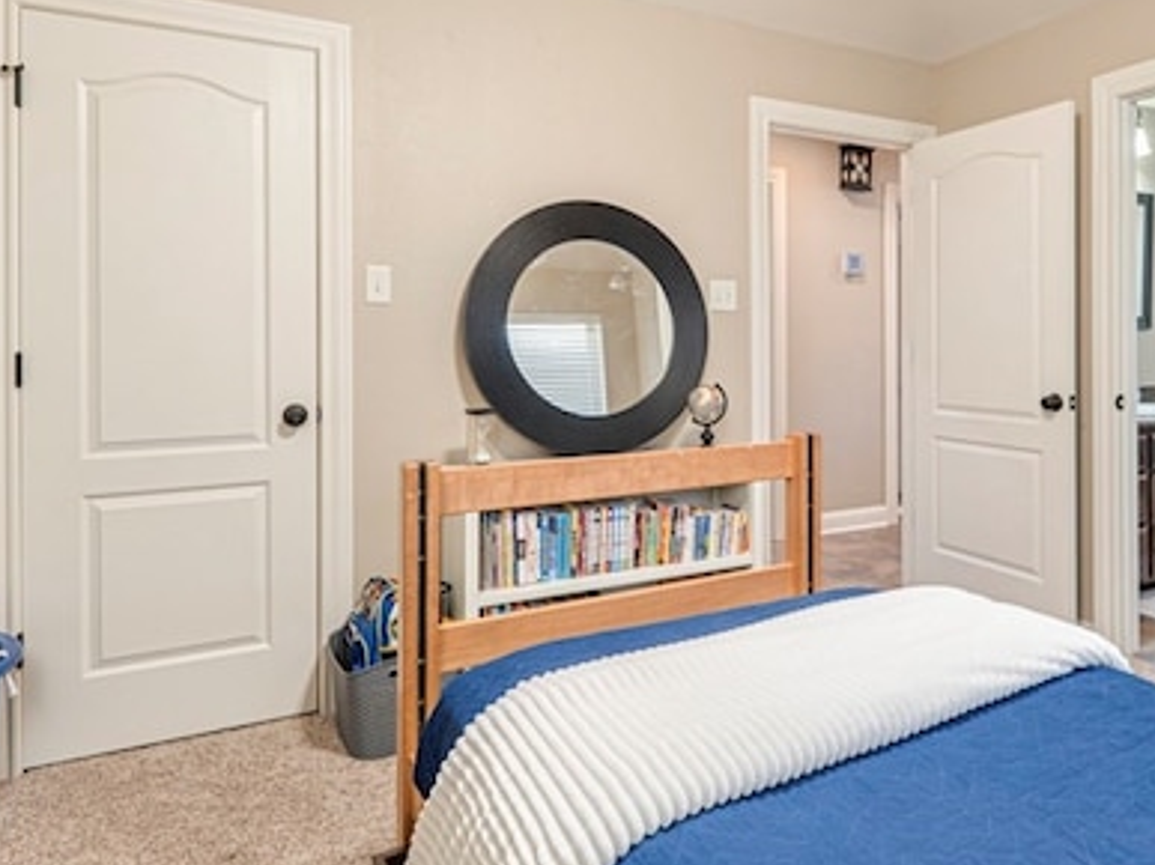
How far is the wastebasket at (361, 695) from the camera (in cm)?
242.0
